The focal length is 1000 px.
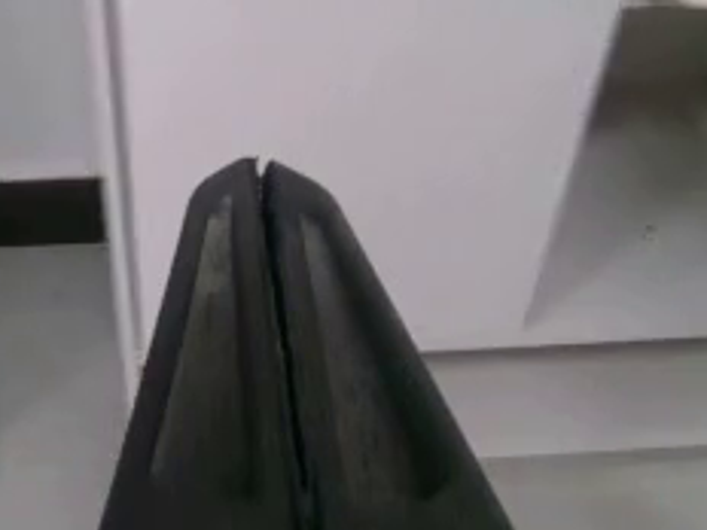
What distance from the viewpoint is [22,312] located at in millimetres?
670

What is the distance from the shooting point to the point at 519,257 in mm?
508

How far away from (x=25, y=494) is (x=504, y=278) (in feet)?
1.00

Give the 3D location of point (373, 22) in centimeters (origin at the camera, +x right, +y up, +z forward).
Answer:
(0.7, 9.5, 39.6)

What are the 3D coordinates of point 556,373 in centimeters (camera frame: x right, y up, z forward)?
(12.3, -6.7, 65.7)

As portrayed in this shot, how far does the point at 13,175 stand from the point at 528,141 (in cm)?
39.2

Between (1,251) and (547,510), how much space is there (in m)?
0.41

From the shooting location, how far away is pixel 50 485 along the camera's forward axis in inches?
22.92

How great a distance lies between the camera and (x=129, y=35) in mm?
379

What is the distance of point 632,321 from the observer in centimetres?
57.3

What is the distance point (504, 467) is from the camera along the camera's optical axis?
0.64 meters

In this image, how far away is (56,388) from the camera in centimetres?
63.0

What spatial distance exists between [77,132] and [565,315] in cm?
34.5

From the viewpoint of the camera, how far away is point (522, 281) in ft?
1.71

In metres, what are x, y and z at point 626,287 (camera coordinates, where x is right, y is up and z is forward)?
(0.148, -0.012, 0.587)

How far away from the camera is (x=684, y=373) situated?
669 millimetres
